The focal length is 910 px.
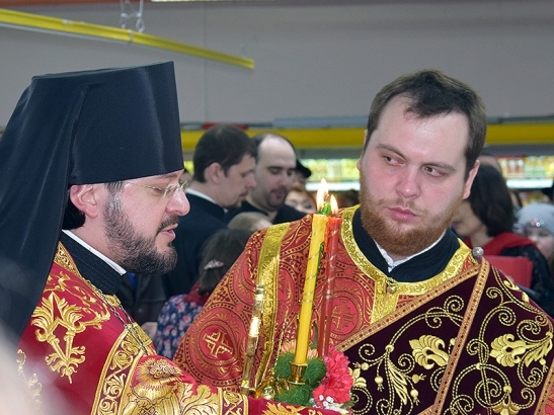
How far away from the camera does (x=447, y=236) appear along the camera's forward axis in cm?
231

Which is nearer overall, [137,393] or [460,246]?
[137,393]

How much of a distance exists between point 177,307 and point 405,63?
369 inches

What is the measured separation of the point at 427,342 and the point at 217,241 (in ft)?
5.10

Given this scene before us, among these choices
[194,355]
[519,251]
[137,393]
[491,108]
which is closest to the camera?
[137,393]

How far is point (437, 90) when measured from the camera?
2.23 meters

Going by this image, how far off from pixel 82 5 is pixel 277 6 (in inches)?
103

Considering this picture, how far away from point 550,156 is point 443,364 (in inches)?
301

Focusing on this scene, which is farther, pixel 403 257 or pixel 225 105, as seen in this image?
pixel 225 105

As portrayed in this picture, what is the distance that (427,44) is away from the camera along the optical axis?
12.3 metres

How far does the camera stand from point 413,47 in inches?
484

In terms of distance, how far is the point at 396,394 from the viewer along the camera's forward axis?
6.88 ft

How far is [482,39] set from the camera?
39.7 ft

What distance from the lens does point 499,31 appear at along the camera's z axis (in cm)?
1210

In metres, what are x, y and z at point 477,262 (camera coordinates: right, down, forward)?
(0.50, 0.14, 2.28)

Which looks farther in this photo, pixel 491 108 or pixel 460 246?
pixel 491 108

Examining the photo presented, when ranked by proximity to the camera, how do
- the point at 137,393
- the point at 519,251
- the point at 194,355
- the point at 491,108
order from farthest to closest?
the point at 491,108
the point at 519,251
the point at 194,355
the point at 137,393

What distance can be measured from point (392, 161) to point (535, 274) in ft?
7.33

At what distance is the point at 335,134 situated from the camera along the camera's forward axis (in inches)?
364

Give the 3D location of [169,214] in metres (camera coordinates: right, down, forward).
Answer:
(-0.23, 0.01, 1.98)

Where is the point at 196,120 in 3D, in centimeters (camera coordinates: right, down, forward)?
(-108, -117, 1238)

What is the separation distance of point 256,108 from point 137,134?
10.6 m

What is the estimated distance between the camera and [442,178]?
7.25 ft
